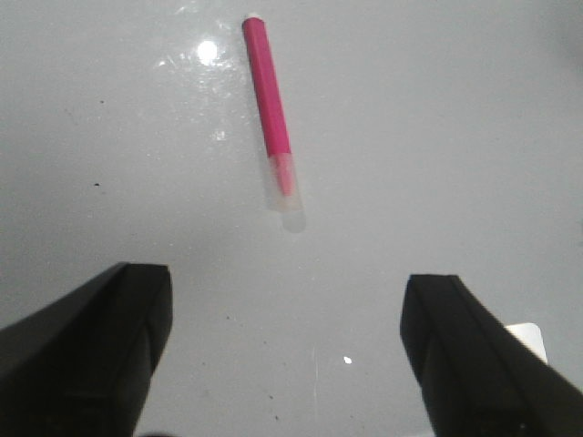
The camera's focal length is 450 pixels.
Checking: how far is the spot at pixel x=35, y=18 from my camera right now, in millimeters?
308 millimeters

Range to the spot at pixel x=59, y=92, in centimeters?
29.8 centimeters

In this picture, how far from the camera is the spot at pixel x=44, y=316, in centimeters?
8.3 centimeters

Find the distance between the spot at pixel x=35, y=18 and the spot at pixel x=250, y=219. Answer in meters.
0.204 meters

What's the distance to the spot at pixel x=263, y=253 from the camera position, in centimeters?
27.9 centimeters

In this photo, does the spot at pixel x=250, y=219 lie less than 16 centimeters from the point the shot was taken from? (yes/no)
no

